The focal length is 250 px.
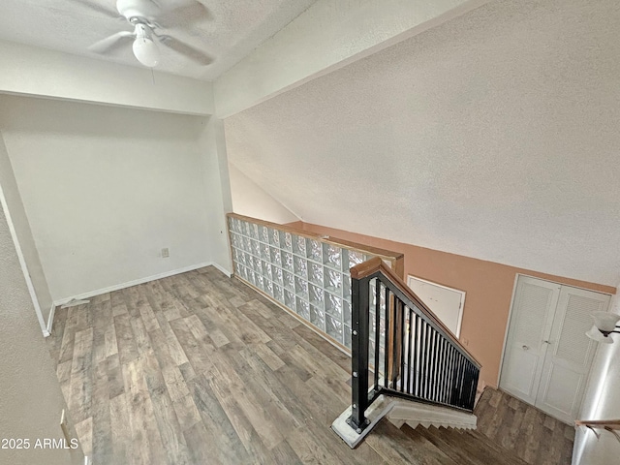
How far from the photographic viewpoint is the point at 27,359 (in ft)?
2.55

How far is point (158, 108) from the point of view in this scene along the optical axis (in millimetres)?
2762

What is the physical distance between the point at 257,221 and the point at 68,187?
219cm

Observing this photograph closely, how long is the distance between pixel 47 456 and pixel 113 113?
11.3ft

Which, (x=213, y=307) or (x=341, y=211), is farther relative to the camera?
(x=341, y=211)

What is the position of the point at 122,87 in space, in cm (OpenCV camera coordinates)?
(-188, -145, 254)

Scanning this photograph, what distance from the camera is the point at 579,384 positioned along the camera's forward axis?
3.35m

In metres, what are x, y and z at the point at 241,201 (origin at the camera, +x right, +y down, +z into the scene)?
(-1.39, -0.64, 5.14)

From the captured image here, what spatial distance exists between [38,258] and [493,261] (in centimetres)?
545

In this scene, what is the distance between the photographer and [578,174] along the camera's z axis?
163 cm

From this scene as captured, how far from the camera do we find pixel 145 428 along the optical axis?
1518 millimetres

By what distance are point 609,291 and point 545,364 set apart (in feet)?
4.48

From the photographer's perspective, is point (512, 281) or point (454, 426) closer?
point (454, 426)

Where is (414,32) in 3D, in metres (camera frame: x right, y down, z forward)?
(0.52, -1.00, 1.26)

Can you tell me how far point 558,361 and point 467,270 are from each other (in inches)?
62.5

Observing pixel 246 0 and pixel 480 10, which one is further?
pixel 246 0

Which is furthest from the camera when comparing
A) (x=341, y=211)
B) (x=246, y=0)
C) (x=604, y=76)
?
(x=341, y=211)

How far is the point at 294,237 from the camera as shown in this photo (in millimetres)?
2404

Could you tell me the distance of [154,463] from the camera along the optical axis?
1.33 meters

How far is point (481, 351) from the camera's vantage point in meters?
4.05

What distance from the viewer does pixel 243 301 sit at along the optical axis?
9.59 ft

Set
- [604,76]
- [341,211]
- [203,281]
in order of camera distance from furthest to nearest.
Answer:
[341,211] → [203,281] → [604,76]

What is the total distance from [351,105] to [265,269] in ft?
6.27
